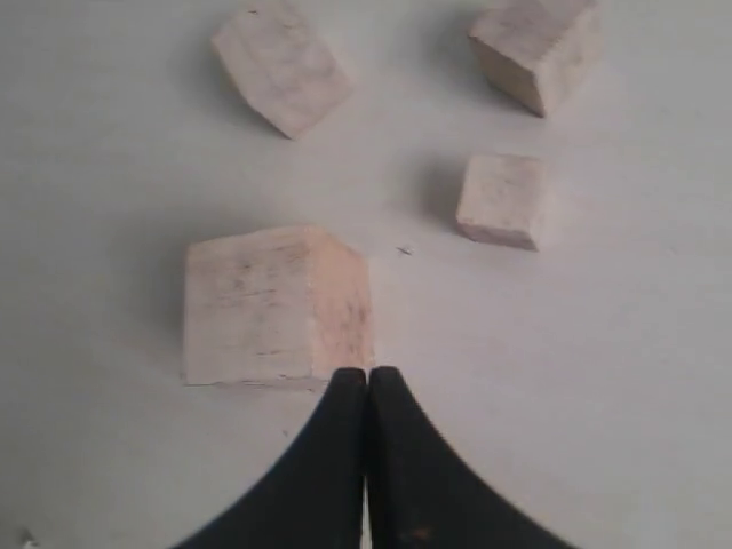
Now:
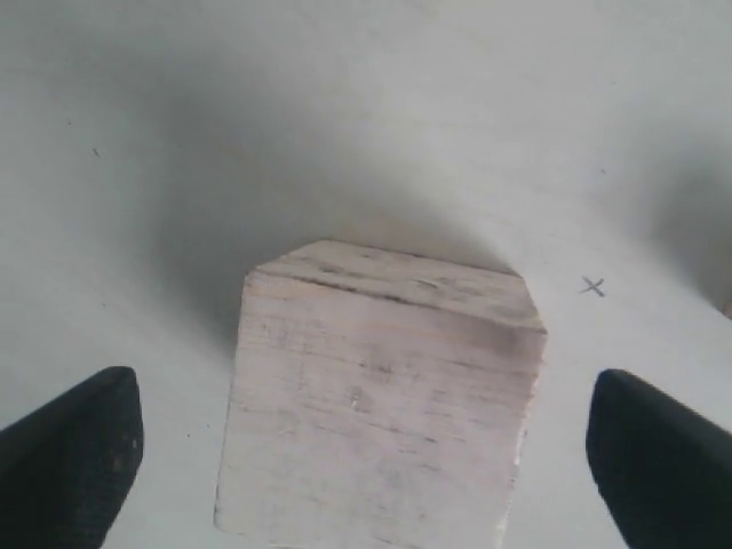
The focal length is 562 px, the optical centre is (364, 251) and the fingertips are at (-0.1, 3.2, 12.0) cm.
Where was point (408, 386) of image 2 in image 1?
[258, 269]
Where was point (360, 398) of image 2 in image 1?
[239, 284]
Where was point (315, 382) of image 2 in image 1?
[219, 285]
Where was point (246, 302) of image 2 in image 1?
[187, 259]
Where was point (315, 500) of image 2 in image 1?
[227, 346]
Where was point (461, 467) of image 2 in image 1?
[287, 298]
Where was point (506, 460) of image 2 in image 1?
[304, 285]
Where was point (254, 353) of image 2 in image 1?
[192, 282]
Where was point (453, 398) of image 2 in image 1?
[278, 266]
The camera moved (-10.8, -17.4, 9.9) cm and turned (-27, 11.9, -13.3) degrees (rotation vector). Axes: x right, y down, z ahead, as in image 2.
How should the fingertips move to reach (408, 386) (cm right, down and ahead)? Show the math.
Same point in image 1: (258, 269)
Lens distortion: small
Without the rotation = (258, 269) rotated by (27, -11.9, 13.3) degrees = (141, -68)
Disparity in y = -68 - 386 = -454 px
Pixels from centre = -68 - 251 = -319 px
Depth = (focal length * move down - pixels from centre * move ahead) / disparity = (562 * (-17.4) - (-319) * 9.9) / (-454) = (-9778.8 - (-3158.1)) / (-454) = -6620.7 / (-454) = 14.6 cm
Right of the camera = (x - centre x) * depth / focal length = (408 - 364) * 14.6 / 562 = 1.1 cm
Down from the camera = (y - centre y) * depth / focal length = (386 - 251) * 14.6 / 562 = 3.5 cm
From the fingertips = (right, down, depth) - fingertips = (1.1, 3.5, 14.6) - (-0.1, 3.2, 12.0) = (1.2, 0.3, 2.6) cm
Would closing now pinch that exact spot? no
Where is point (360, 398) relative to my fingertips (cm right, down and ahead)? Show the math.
Same point in image 1: (239, 284)
Lens distortion: small
Without the rotation = (239, 284) rotated by (27, -11.9, 13.3) degrees = (116, -55)
Disparity in y = -55 - 398 = -453 px
Pixels from centre = -55 - 251 = -306 px
Depth = (focal length * move down - pixels from centre * move ahead) / disparity = (562 * (-17.4) - (-306) * 9.9) / (-453) = (-9778.8 - (-3029.4)) / (-453) = -6749.4 / (-453) = 14.9 cm
Right of the camera = (x - centre x) * depth / focal length = (360 - 364) * 14.9 / 562 = -0.1 cm
Down from the camera = (y - centre y) * depth / focal length = (398 - 251) * 14.9 / 562 = 3.9 cm
From the fingertips = (right, down, depth) - fingertips = (-0.1, 3.9, 14.9) - (-0.1, 3.2, 12.0) = (0.0, 0.7, 2.9) cm
Would closing now pinch that exact spot? no
